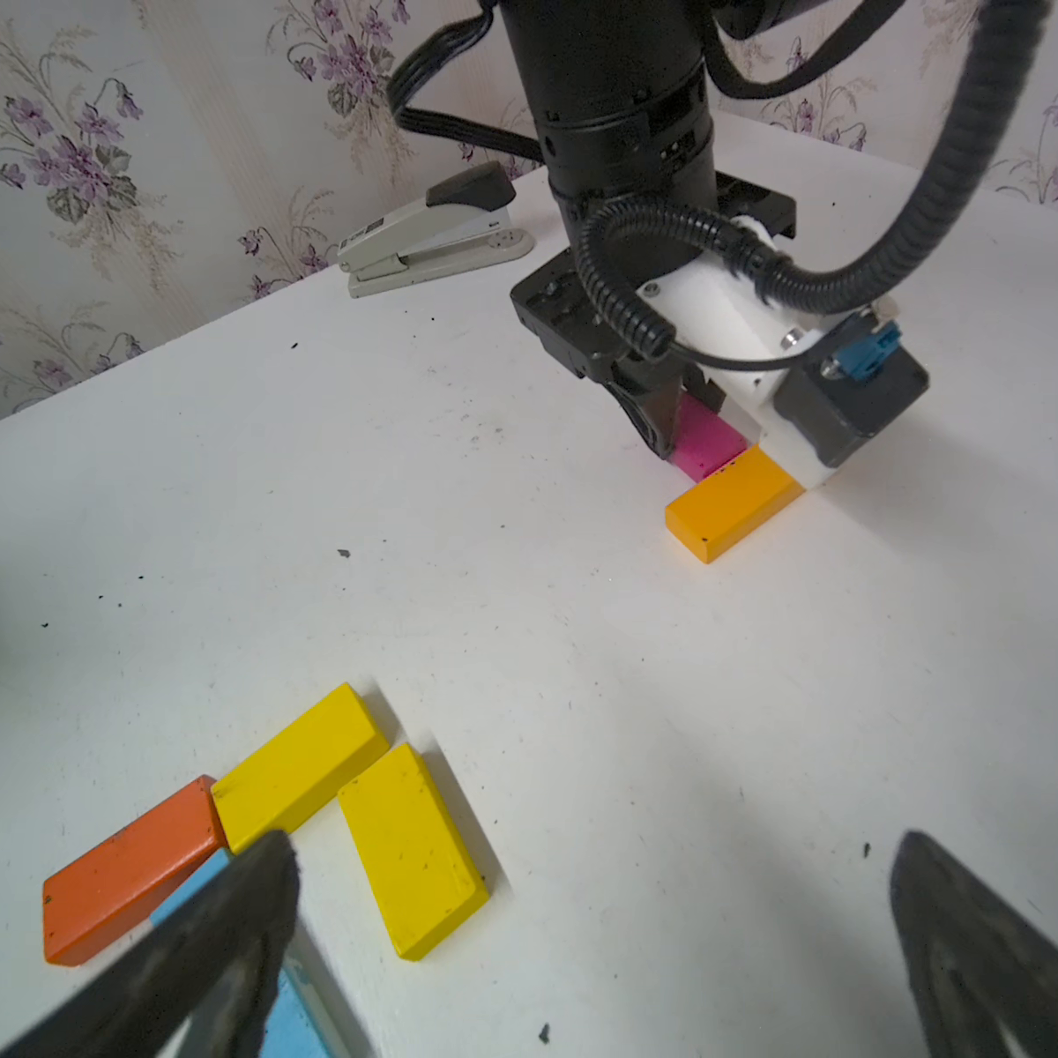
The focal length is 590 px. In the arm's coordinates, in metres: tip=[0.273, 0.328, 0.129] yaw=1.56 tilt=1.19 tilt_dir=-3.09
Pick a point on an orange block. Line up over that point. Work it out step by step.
Orange block: pixel (108, 890)
Spot straight below the gripper: (641, 974)
Offset right in the picture ≈ -0.188 m
Offset up in the picture ≈ 0.023 m
Picture right, in the arm's axes = (cos(yaw), sin(yaw)) = (cos(1.56), sin(1.56)) = (0.011, 1.000)
Picture up, in the arm's axes = (-sin(yaw), cos(yaw)) = (-1.000, 0.011)
Move = offset right × picture right + offset up × picture up = -0.188 × (0.011, 1.000) + 0.023 × (-1.000, 0.011) = (-0.025, -0.188) m
Goal = tip + move = (0.273, 0.328) + (-0.025, -0.188) = (0.248, 0.140) m
Length of the move = √((-0.025)² + (-0.188)²) = 0.190 m
Lined up already (within 0.02 m)? 0.190 ≥ 0.02, so no
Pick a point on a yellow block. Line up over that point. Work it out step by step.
Yellow block: pixel (426, 883)
Spot straight below the gripper: (641, 974)
Offset right in the picture ≈ -0.069 m
Offset up in the picture ≈ 0.022 m
Picture right, in the arm's axes = (cos(yaw), sin(yaw)) = (cos(1.56), sin(1.56)) = (0.011, 1.000)
Picture up, in the arm's axes = (-sin(yaw), cos(yaw)) = (-1.000, 0.011)
Move = offset right × picture right + offset up × picture up = -0.069 × (0.011, 1.000) + 0.022 × (-1.000, 0.011) = (-0.023, -0.069) m
Goal = tip + move = (0.273, 0.328) + (-0.023, -0.069) = (0.250, 0.259) m
Length of the move = √((-0.023)² + (-0.069)²) = 0.073 m
Lined up already (within 0.02 m)? 0.073 ≥ 0.02, so no
